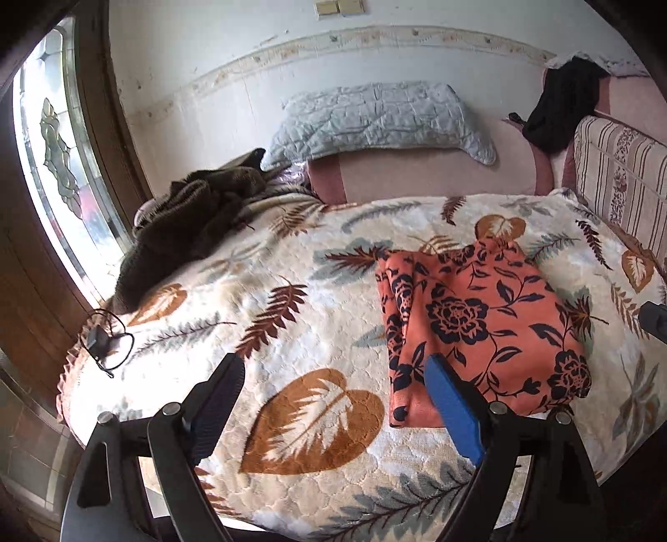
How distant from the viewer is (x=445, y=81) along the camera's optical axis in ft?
2.138

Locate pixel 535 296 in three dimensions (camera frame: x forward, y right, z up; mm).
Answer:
(236, 243, -11)

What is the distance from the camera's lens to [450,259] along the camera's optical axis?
1.093 feet

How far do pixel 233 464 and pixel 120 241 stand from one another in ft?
3.634

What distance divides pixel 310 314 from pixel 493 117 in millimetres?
1026

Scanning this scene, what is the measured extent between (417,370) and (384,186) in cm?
59.4

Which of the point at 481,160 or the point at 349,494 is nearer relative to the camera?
the point at 349,494

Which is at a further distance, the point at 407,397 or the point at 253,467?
the point at 253,467

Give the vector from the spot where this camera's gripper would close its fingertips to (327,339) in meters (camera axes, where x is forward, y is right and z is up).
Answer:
(0.195, -0.006, -0.033)

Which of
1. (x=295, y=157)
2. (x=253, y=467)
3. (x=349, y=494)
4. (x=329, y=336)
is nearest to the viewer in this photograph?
(x=349, y=494)

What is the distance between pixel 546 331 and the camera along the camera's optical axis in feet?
0.664

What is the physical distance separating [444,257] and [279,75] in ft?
3.014

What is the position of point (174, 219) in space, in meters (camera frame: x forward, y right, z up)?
(0.520, -0.382, 0.164)

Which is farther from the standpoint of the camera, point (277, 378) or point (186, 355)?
point (186, 355)

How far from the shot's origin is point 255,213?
66.4cm

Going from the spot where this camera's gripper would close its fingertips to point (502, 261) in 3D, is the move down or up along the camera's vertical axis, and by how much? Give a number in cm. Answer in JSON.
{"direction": "up", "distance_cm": 7.0}

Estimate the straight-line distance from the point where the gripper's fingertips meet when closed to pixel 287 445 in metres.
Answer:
0.160

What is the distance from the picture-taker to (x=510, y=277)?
0.271 m

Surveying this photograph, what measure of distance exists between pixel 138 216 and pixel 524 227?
1.059 m

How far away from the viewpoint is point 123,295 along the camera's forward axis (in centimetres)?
42.6

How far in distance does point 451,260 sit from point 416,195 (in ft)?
1.380

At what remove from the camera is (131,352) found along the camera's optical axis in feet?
1.139

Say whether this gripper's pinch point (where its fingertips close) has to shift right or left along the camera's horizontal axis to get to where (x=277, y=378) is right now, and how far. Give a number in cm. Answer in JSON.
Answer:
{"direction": "left", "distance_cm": 6.5}

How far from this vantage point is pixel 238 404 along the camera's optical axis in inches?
10.28

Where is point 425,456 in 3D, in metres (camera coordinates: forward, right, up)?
(0.190, 0.087, -0.159)

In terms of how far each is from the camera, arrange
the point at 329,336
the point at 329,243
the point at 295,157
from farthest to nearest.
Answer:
the point at 295,157 → the point at 329,243 → the point at 329,336

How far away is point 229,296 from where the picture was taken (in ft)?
1.307
